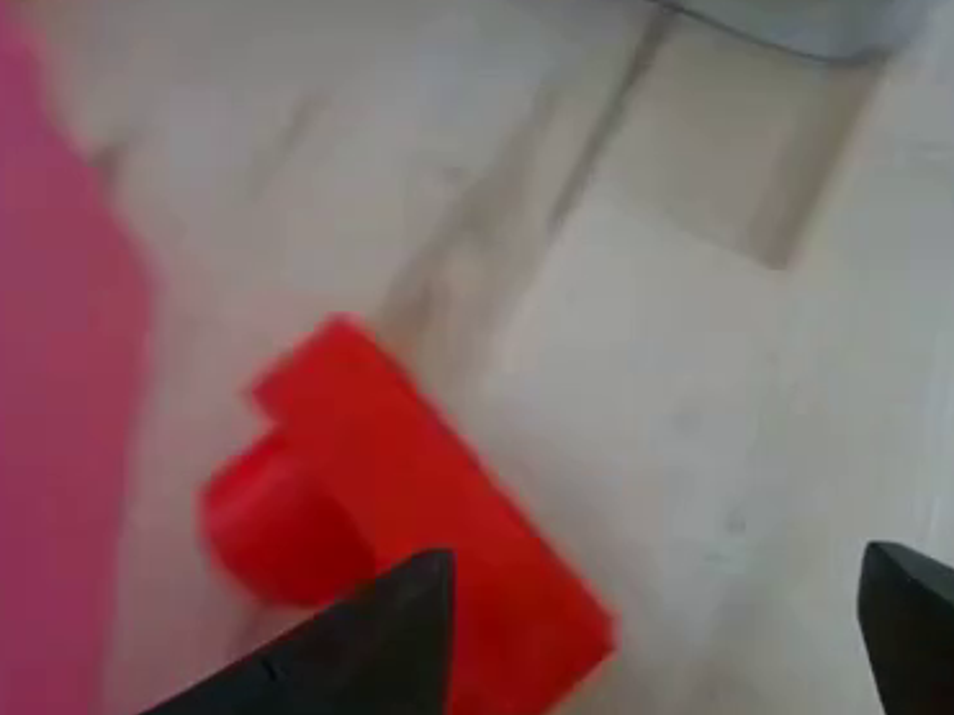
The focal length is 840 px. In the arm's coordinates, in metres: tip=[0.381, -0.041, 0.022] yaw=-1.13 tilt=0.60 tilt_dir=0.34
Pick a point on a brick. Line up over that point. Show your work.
Brick: pixel (433, 497)
Spot straight below the gripper: (631, 593)
Offset right in the picture ≈ -0.032 m
Offset up in the picture ≈ 0.012 m
Picture right, in the arm's axes = (cos(yaw), sin(yaw)) = (cos(-1.13), sin(-1.13)) = (0.427, -0.904)
Picture up, in the arm's axes = (-sin(yaw), cos(yaw)) = (0.904, 0.427)
Move = offset right * picture right + offset up * picture up = -0.032 * (0.427, -0.904) + 0.012 * (0.904, 0.427) = (-0.003, 0.034) m
Goal = tip + move = (0.381, -0.041) + (-0.003, 0.034) = (0.378, -0.007) m
Distance to move = sqrt((-0.003)^2 + 0.034^2) = 0.034 m
Lined up already (within 0.02 m)? 0.034 >= 0.02, so no
